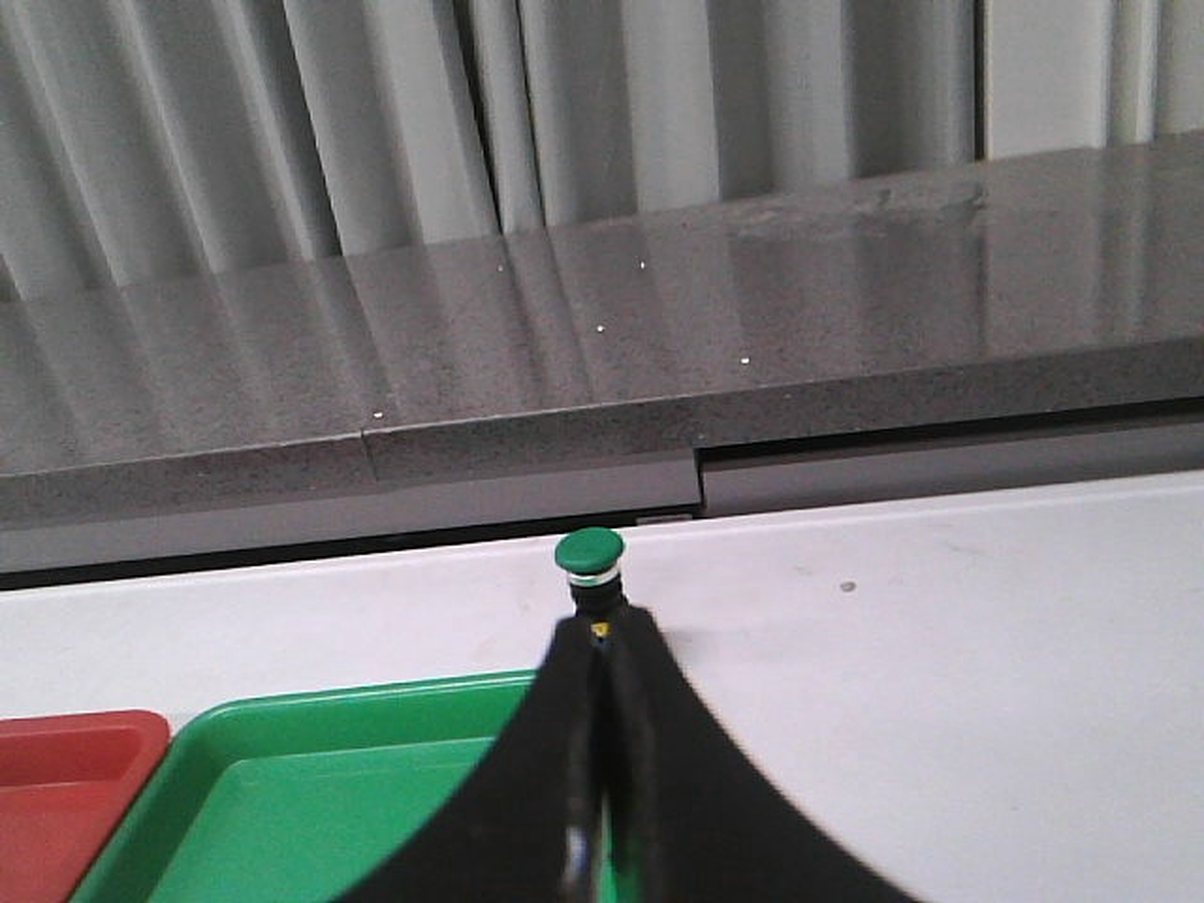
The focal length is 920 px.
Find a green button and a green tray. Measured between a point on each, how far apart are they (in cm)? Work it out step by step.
Green button: at (591, 550), depth: about 47.8 cm
Green tray: at (277, 798), depth: about 46.8 cm
Difference across the image: about 20.0 cm
Depth difference = 47.8 - 46.8 = 1.0 cm
Distance = sqrt(difference across the image^2 + depth difference^2) = sqrt(20.0^2 + 1.0^2) = 20.0 cm
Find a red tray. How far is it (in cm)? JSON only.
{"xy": [72, 770], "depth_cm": 50.6}
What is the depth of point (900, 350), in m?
0.602
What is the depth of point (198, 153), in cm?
122.2
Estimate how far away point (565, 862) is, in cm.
6.5
